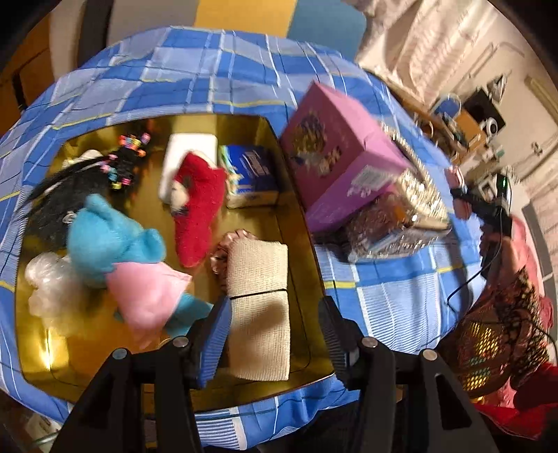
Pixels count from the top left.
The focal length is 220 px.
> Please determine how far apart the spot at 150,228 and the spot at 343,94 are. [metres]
Approx. 0.228 m
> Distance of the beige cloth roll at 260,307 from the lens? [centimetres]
Approx. 14.6 cm
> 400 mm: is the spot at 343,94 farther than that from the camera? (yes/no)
No
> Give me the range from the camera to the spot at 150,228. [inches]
Approx. 7.4 in
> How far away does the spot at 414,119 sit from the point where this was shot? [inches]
Approx. 35.1 in
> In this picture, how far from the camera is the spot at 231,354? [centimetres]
Approx. 14.3 cm
